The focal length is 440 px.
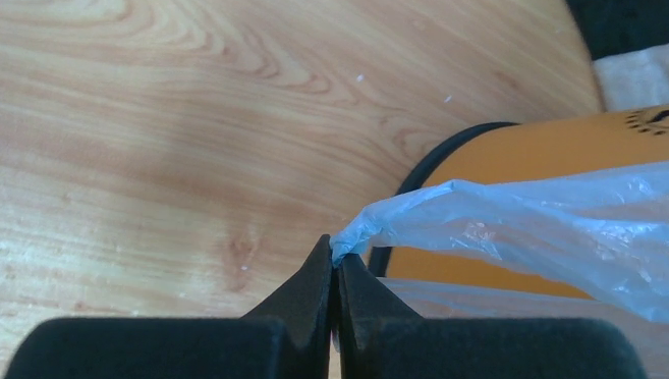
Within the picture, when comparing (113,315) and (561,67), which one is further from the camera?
(561,67)

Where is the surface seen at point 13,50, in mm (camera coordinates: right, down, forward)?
(-125, -54, 170)

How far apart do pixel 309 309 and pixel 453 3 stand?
250 millimetres

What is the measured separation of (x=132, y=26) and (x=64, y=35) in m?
0.03

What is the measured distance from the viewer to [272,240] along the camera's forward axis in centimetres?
21.9

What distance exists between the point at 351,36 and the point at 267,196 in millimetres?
100

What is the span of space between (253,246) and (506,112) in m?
0.20

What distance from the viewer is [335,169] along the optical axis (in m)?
0.24

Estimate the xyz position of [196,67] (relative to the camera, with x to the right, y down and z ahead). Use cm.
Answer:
(-6.4, -5.6, 20.2)

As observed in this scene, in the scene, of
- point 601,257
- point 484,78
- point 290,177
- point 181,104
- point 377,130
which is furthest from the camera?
point 484,78

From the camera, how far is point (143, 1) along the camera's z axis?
0.19m

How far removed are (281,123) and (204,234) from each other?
0.07m

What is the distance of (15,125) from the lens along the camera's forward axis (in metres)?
0.17

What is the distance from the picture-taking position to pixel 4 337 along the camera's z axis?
16.7 centimetres

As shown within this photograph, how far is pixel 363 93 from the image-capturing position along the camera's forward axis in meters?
0.24

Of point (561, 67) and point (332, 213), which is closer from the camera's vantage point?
point (332, 213)

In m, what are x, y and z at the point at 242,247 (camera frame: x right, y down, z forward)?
(-0.044, 0.028, 0.212)

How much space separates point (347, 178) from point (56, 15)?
0.15 meters

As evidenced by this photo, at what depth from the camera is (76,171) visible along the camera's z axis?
17.9 cm

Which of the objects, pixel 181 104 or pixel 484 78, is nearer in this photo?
pixel 181 104

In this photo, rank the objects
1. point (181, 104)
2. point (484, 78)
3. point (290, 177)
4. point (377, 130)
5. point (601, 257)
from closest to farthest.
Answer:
point (601, 257)
point (181, 104)
point (290, 177)
point (377, 130)
point (484, 78)

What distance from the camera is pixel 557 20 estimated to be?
325mm

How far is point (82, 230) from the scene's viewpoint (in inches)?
7.10
